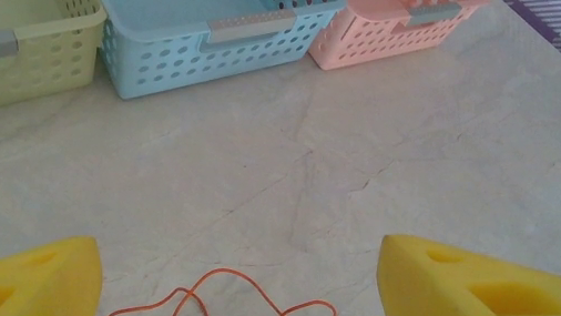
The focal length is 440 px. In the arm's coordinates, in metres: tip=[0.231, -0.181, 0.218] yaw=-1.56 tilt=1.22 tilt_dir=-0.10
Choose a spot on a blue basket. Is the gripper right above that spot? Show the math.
Blue basket: at (231, 32)
Where the gripper would land: below the picture
Offset right in the picture: about 0.029 m
Offset up in the picture: about 0.218 m
Picture right, in the arm's axes = (cos(yaw), sin(yaw)) = (cos(-1.56), sin(-1.56)) = (0.011, -1.000)
Picture up, in the arm's axes = (-sin(yaw), cos(yaw)) = (1.000, 0.011)
Move = offset right * picture right + offset up * picture up = 0.029 * (0.011, -1.000) + 0.218 * (1.000, 0.011) = (0.218, -0.027) m
Target = tip + move = (0.231, -0.181) + (0.218, -0.027) = (0.449, -0.208) m
Length of the move = sqrt(0.218^2 + (-0.027)^2) = 0.220 m
Lined up (within 0.02 m)? 0.220 >= 0.02, so no
